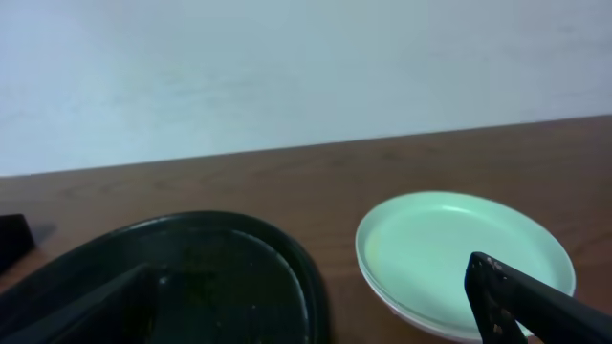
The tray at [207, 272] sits eleven inches from the gripper's fingertips.
